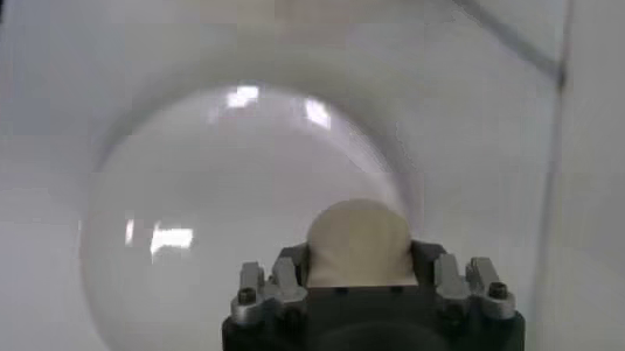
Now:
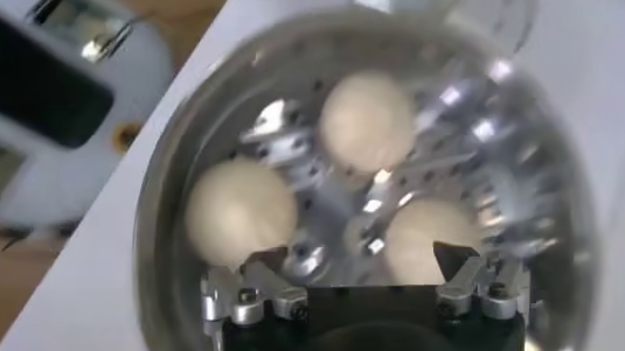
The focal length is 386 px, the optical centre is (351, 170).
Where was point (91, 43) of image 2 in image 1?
out of view
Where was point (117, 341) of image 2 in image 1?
[103, 57]
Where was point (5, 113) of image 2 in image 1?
out of view
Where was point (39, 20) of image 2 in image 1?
out of view
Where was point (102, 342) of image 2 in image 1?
[89, 61]
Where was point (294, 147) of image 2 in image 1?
out of view
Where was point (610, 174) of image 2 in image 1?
out of view
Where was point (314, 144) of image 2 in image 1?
out of view
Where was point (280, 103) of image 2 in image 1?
out of view
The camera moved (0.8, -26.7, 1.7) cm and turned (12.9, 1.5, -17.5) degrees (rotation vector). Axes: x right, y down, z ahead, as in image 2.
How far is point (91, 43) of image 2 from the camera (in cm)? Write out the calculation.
Same point in image 1: out of view, so can't triangulate
Depth by eye ≈ 96.3 cm
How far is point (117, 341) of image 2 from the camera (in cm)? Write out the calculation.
Same point in image 1: (103, 57)
Lens distortion: small
Corrected for the turn = (103, 57) rotated by (-12.9, -1.5, 17.5) degrees = (135, 78)
Disparity in y = 78 - 341 = -263 px
Pixels from centre = 78 - 170 = -92 px
Depth = (focal length · move down - pixels from centre · move ahead) / disparity = (386 · (-26.7) - (-92) · 1.7) / (-263) = (-10306.2 - (-156.4)) / (-263) = -10149.8 / (-263) = 38.6 cm
